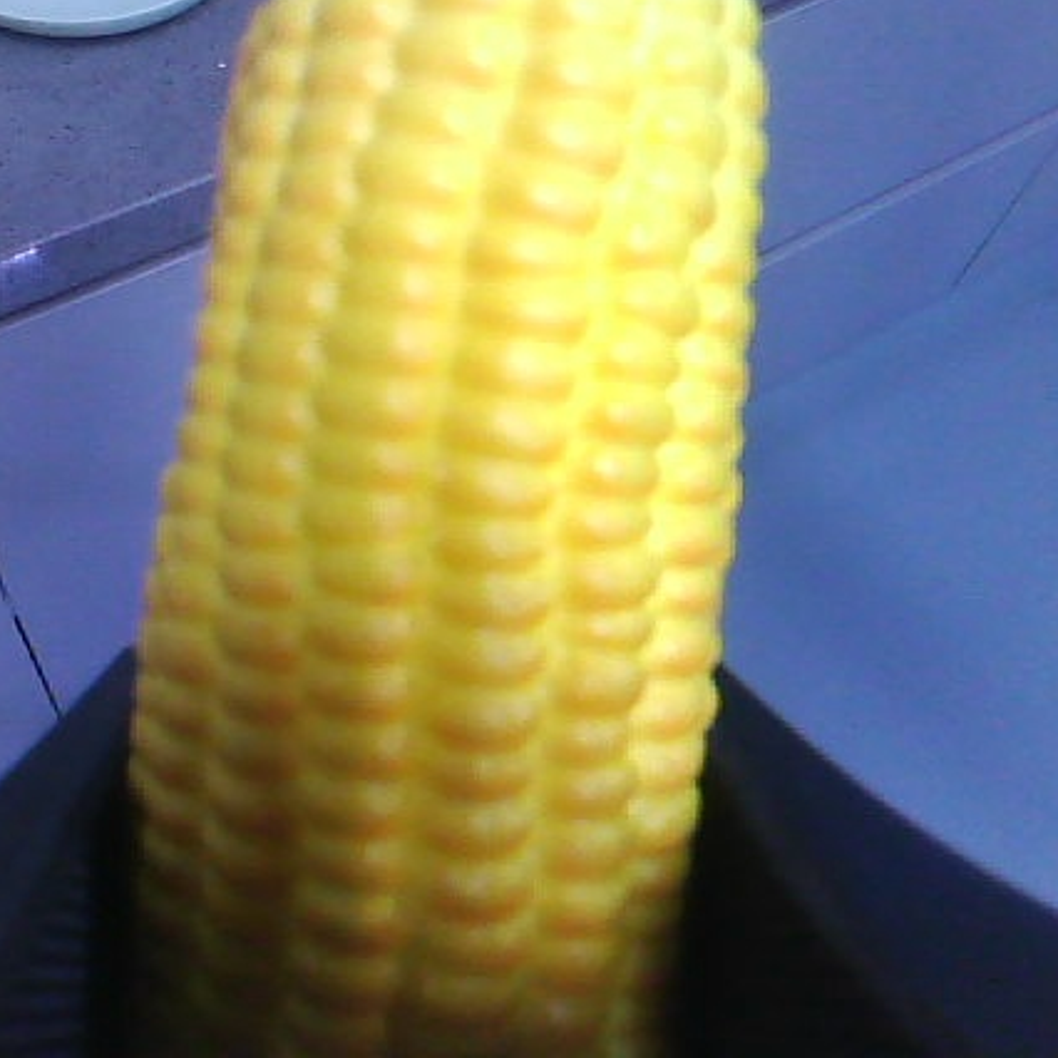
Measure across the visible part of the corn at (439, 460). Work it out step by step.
Real size ≈ 4.4 cm
Opposite edges: (181, 439), (735, 486)
Apparent size = √((735 - 181)² + (486 - 439)²) = 556 px
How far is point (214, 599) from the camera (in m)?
0.09
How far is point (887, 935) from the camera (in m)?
0.07
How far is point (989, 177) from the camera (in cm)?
133.7
